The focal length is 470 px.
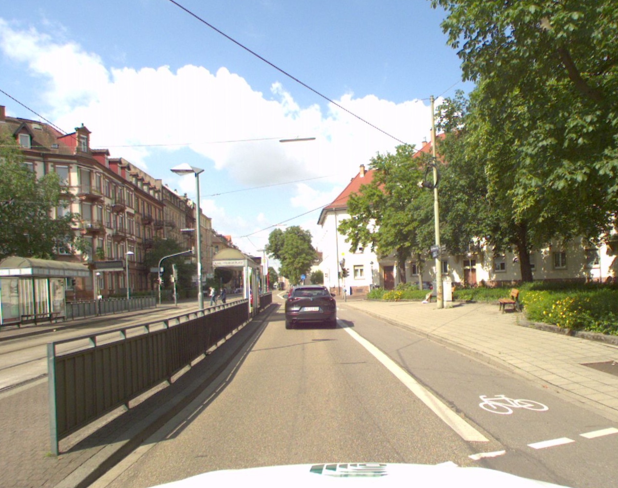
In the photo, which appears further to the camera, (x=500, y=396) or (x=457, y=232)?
(x=457, y=232)

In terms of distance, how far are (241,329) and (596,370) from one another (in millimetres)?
11072

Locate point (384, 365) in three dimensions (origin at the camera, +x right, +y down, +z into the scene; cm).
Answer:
(142, 222, 850)

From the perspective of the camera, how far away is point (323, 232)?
67.0 metres

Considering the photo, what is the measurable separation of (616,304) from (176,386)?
1052 centimetres

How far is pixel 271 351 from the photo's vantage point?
10932 mm

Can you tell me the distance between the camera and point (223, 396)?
6535 mm

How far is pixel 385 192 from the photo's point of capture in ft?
147

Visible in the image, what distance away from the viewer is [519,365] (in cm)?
782

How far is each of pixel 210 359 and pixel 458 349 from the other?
213 inches

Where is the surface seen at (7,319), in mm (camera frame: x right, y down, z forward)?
(-12030, 3064, 19679)

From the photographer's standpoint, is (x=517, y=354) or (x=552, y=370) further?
(x=517, y=354)

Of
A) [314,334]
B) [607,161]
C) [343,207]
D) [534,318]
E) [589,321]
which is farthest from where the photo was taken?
[343,207]

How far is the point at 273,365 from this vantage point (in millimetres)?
8962

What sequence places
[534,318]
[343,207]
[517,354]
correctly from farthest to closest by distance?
[343,207] → [534,318] → [517,354]

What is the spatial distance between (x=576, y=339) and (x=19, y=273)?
1953 cm

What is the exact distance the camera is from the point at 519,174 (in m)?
8.63

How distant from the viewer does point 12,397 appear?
621 cm

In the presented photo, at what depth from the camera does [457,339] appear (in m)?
11.3

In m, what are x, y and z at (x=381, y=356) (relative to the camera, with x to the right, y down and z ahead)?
(1.52, 2.32, 9.55)

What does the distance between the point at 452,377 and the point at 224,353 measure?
16.1ft

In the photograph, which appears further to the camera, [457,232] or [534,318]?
[457,232]

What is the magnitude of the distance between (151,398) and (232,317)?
8222 millimetres
